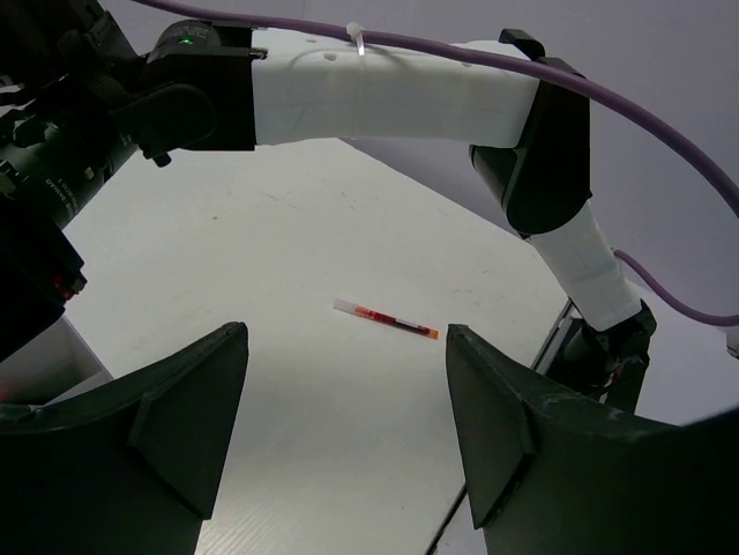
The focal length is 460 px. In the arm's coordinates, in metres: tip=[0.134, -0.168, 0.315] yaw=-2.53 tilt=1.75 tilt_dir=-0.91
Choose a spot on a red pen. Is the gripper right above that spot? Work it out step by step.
Red pen: at (385, 318)
Spot straight below the gripper: below the image
Error right in the image ~ 0.106 m
Error up in the image ~ 0.322 m
Image right, in the arm's axes = (cos(yaw), sin(yaw)) = (cos(-2.53), sin(-2.53)) = (-0.819, -0.574)
Image up, in the arm's axes = (-sin(yaw), cos(yaw)) = (0.574, -0.819)
Move = error right * image right + error up * image up = 0.106 * (-0.819, -0.574) + 0.322 * (0.574, -0.819) = (0.098, -0.325) m
Goal = tip + move = (0.134, -0.168) + (0.098, -0.325) = (0.232, -0.493) m
Length of the move = sqrt(0.098**2 + (-0.325)**2) = 0.339 m
Lined up (within 0.02 m)? 0.339 >= 0.02, so no
